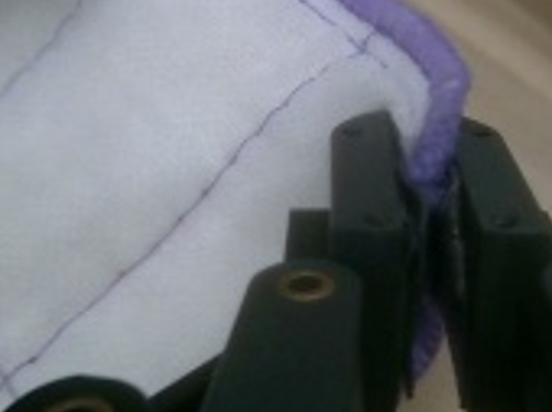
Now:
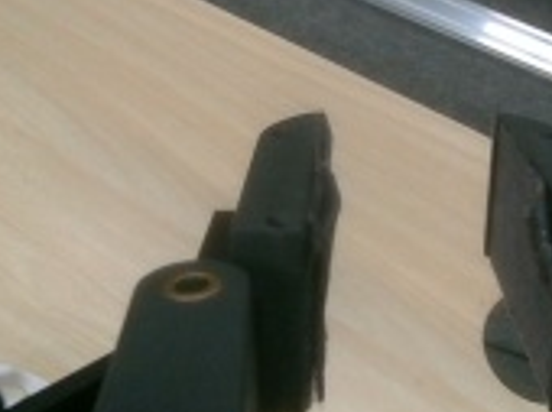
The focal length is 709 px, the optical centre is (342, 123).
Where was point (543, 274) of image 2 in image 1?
on the gripper
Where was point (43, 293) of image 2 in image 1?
out of view
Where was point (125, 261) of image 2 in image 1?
out of view
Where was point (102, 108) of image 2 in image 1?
out of view
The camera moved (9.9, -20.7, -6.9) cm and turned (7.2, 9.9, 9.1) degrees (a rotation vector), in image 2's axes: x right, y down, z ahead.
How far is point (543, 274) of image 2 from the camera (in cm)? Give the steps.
In image 1: it moves with the camera, so can't triangulate
Depth ≈ 8.1 cm
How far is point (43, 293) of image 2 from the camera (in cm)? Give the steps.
In image 1: out of view, so can't triangulate
Depth ≈ 30.8 cm
